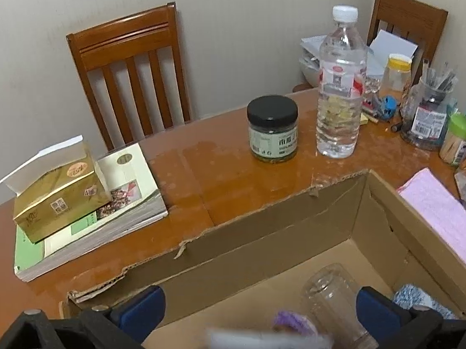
Question: what length is the black-lidded jar
Give it in inches. Round it. Answer in a sentence.
Answer: It comes to about 4 in.

Question: What gripper opening do I need for the black-lidded jar in inches? Round it. Tell me briefly.
Answer: Around 3 in, I'd say.

Question: which is nearer, the cardboard box at 249,267 or the black-lidded jar
Tell me briefly.
Answer: The cardboard box, by the look of it.

Question: Any idea how far the cardboard box at 249,267 is from the white bottle at 342,48 in inches? Round it. Tell me briefly.
Answer: About 11 in apart.

